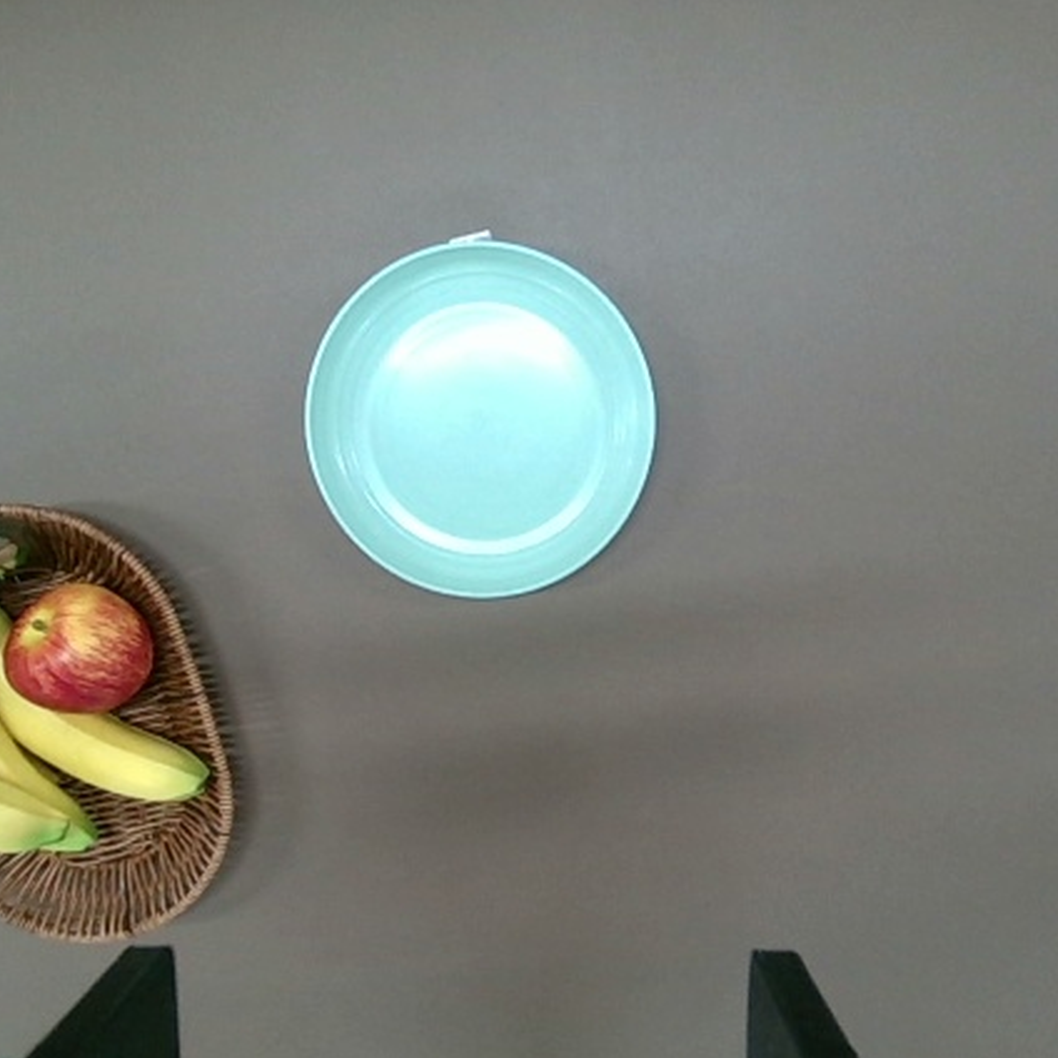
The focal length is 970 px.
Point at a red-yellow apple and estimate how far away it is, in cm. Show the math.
Location: (78, 655)
Edge pixels: (79, 585), (79, 709)
Apparent size = 709 - 585 = 124 px
Physical size: about 7.1 cm
Distance from the camera = focal length * physical size / apparent size = 970 * 7.1 / 124 = 55.5 cm
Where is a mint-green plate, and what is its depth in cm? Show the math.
Location: (482, 420)
Edge pixels: (481, 240), (481, 597)
Apparent size = 597 - 240 = 357 px
Physical size: about 20.0 cm
Distance from the camera = focal length * physical size / apparent size = 970 * 20.0 / 357 = 54.3 cm
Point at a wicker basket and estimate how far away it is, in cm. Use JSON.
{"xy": [150, 867], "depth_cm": 62.0}
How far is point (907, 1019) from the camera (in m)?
0.628
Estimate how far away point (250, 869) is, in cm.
62.8
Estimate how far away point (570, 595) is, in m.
0.585
